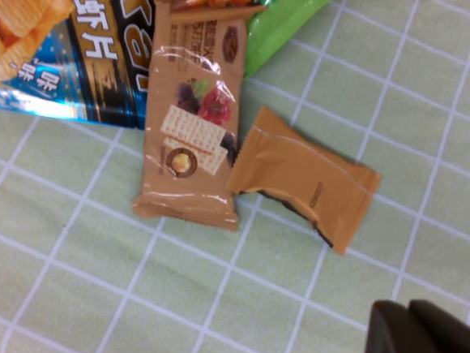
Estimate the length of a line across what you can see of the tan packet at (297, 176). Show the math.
True size ≈ 8.2 cm
Opposite edges: (242, 145), (364, 215)
Size in pixels = √((364 - 242)² + (215 - 145)²) = 141 px
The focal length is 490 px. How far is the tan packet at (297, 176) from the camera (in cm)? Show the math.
Depth = focal length · true size / size in pixels = 490 · 8.2 / 141 = 28.5 cm
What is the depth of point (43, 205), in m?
0.28
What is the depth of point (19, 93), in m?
0.27
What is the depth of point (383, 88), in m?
0.32
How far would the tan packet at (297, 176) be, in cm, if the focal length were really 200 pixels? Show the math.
Depth = focal length · true size / size in pixels = 200 · 8.2 / 141 = 11.6 cm
